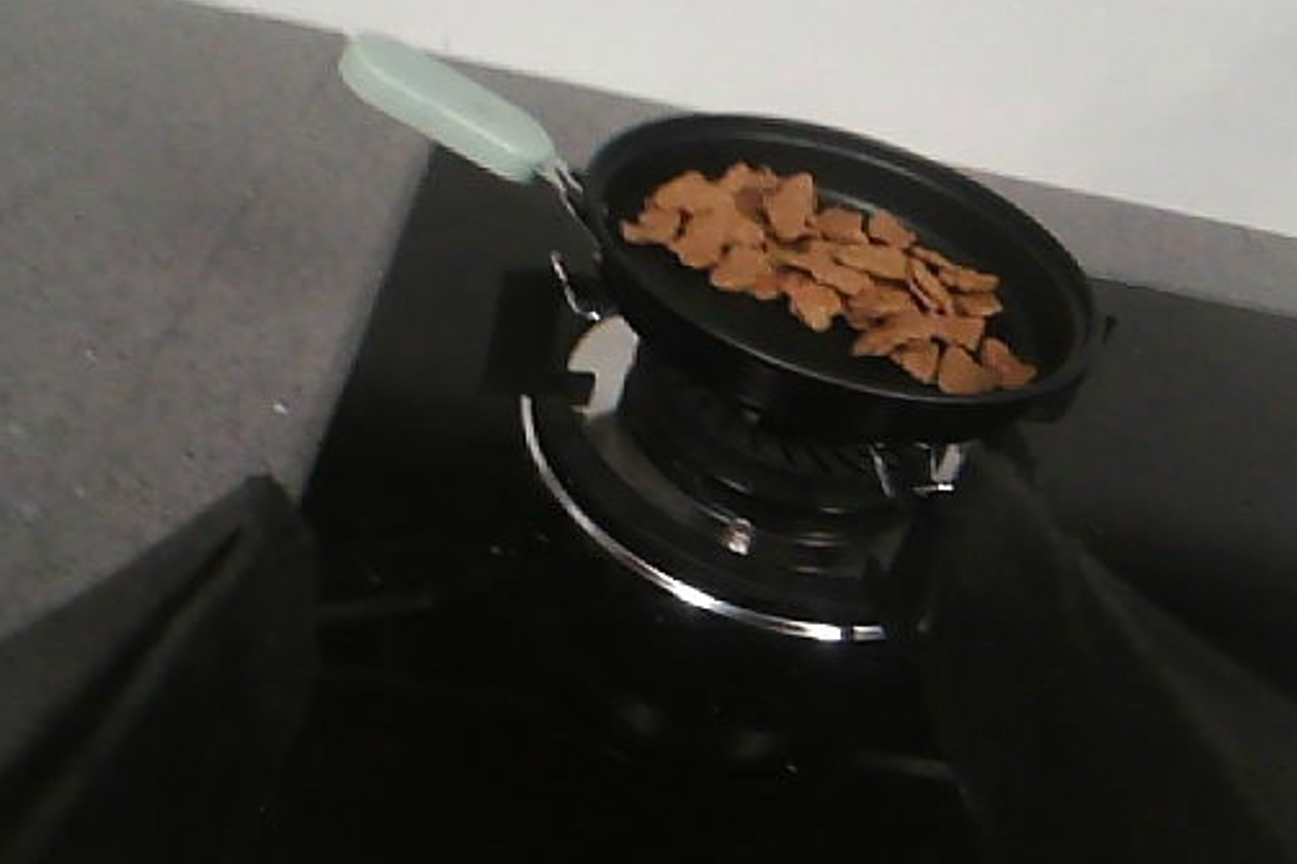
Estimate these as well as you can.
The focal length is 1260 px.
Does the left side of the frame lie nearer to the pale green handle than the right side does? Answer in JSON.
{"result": "yes"}
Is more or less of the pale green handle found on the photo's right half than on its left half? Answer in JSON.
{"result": "less"}
